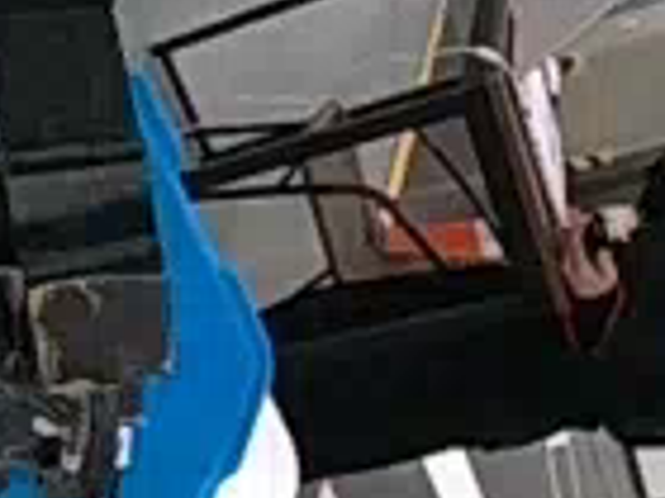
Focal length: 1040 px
Query: Depth estimate for pixel (353, 391), please. (in m)
Result: 1.54 m
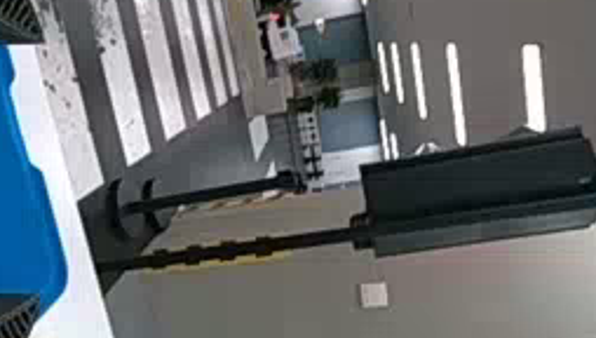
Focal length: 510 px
Query: Depth estimate for pixel (116, 17), please. (in m)
Result: 2.82 m
